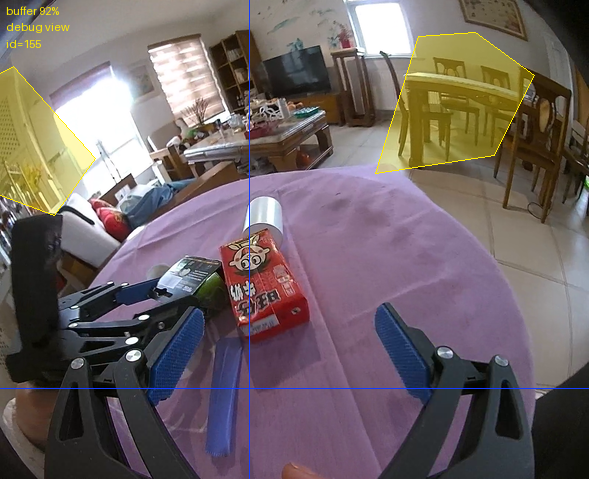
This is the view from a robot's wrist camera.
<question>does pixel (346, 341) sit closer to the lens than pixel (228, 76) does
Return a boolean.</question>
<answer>true</answer>
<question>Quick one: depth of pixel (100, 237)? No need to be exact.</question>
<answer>63 centimetres</answer>
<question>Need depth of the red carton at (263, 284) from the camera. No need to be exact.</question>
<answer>16 centimetres</answer>
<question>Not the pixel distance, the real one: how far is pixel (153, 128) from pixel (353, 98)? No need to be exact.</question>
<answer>287 centimetres</answer>
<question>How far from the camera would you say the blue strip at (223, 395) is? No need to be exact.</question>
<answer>13 centimetres</answer>
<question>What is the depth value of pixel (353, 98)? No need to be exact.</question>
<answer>250 centimetres</answer>
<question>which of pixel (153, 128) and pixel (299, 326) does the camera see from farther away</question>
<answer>pixel (153, 128)</answer>
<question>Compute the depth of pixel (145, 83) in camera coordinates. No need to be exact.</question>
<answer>216 centimetres</answer>
